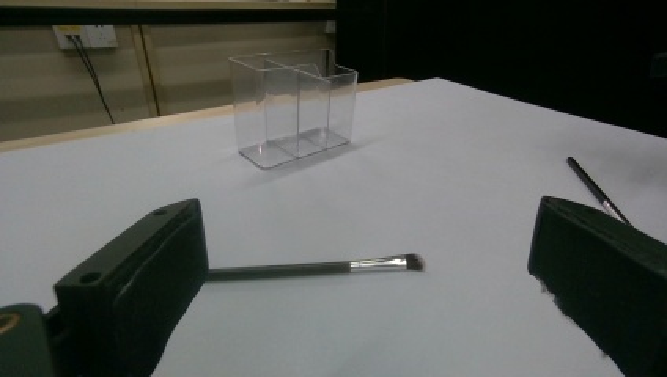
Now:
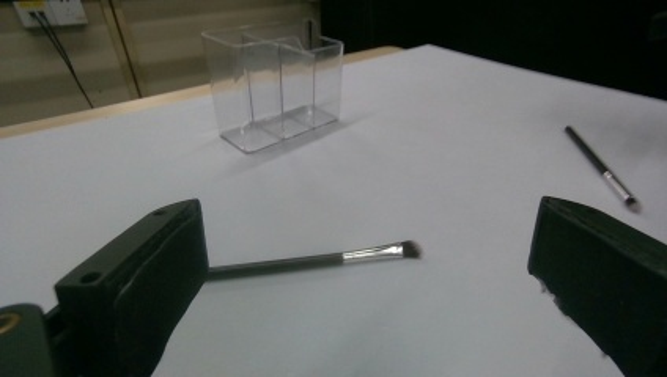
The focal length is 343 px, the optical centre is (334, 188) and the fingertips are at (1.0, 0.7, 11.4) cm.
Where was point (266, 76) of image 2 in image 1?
[285, 99]
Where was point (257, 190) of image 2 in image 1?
[270, 202]
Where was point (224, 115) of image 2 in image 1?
[243, 133]
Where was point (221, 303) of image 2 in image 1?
[226, 305]
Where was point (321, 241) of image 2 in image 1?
[328, 250]
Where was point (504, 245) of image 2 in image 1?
[505, 262]
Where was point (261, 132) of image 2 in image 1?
[277, 150]
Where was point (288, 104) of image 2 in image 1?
[304, 126]
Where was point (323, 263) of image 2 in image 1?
[331, 270]
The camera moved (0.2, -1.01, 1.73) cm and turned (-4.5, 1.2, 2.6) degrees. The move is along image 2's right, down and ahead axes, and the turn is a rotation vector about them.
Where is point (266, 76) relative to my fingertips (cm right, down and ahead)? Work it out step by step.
Same point in image 1: (285, 99)
Lens distortion: small
With the camera's turn undone = (285, 99) rotated by (4.5, -1.2, -2.6) degrees = (272, 72)
Parallax in x = 272 - 266 = 6 px, too small to triangulate
Depth by eye ~ 29.9 cm
Right of the camera = (x - centre x) * depth / focal length = (266 - 334) * 29.9 / 343 = -5.9 cm
Down from the camera = (y - centre y) * depth / focal length = (76 - 188) * 29.9 / 343 = -9.8 cm
Offset = (right, down, depth) - fingertips = (-5.9, -9.8, 29.9) - (1.0, 0.7, 11.4) = (-6.9, -10.5, 18.5) cm
Between the fingers? no
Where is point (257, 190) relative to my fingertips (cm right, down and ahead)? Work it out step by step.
Same point in image 1: (270, 202)
Lens distortion: small
With the camera's turn undone = (270, 202) rotated by (4.5, -1.2, -2.6) degrees = (263, 178)
Parallax in y = 178 - 190 = -12 px
Pixels from centre = 178 - 188 = -10 px
Depth = (focal length * move down - pixels from centre * move ahead) / parallax = (343 * (-1.01) - (-10) * 1.73) / (-12) = (-346.43 - (-17.3)) / (-12) = -329.13 / (-12) = 27.4 cm
Right of the camera = (x - centre x) * depth / focal length = (257 - 334) * 27.4 / 343 = -6.2 cm
Down from the camera = (y - centre y) * depth / focal length = (190 - 188) * 27.4 / 343 = 0.2 cm
Offset = (right, down, depth) - fingertips = (-6.2, 0.2, 27.4) - (1.0, 0.7, 11.4) = (-7.2, -0.5, 16.0) cm
Between the fingers? no
